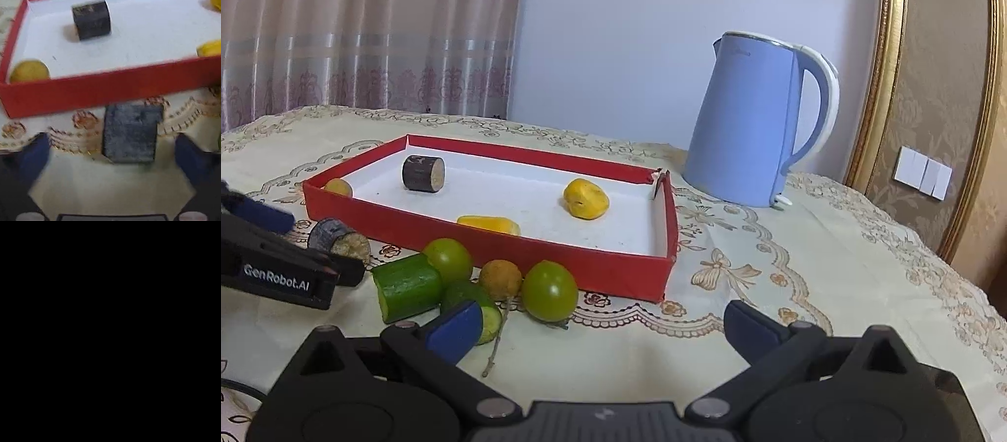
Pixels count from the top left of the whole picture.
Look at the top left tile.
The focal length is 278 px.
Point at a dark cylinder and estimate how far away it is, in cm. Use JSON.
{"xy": [91, 19], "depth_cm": 25.9}
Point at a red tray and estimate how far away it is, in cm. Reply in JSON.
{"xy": [152, 90], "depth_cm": 20.0}
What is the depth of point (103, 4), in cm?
26.4
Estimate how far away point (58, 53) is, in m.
0.27
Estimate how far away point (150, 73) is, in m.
0.19
